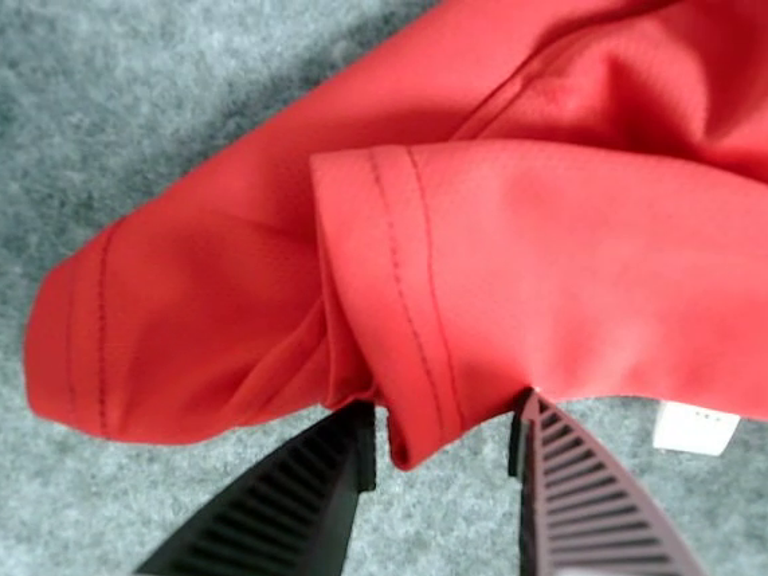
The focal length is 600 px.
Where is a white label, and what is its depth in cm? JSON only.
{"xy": [697, 427], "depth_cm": 14.1}
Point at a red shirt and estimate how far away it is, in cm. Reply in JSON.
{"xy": [540, 257], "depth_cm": 11.8}
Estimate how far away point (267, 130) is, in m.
0.122
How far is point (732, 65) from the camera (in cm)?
11.1
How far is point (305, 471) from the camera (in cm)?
10.4
